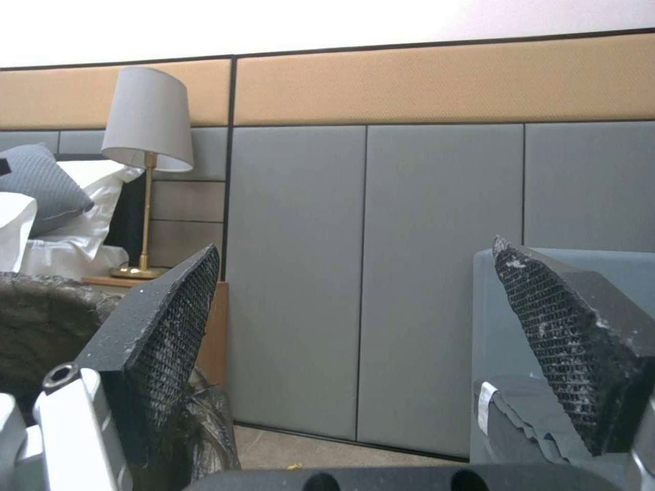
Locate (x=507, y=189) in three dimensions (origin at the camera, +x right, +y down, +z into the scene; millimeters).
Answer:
(548, -133, 1012)

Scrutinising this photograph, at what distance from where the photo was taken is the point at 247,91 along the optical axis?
3.960ft

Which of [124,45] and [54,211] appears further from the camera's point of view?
[124,45]

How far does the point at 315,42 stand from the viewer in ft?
3.87

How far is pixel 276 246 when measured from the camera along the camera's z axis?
3.858 ft

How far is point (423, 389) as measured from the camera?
1052mm

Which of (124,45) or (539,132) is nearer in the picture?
(539,132)

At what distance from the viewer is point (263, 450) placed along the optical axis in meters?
1.05

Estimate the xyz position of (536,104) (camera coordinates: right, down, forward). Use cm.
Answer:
(62.8, -32.4, 99.5)

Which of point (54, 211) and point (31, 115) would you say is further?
point (31, 115)

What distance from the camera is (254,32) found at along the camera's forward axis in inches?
48.63

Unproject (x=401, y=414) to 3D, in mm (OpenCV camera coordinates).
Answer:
(233, 407, 1068)

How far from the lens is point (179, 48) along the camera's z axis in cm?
130.9

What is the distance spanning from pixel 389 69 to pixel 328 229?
44.7 cm

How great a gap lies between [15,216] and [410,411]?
1.19m

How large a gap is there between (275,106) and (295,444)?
87.7 cm

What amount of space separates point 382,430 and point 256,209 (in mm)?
713

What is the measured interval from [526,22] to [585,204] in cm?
46.1

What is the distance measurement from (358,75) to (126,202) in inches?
38.53

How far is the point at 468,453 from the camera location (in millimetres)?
1024

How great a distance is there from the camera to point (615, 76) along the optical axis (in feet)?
3.11
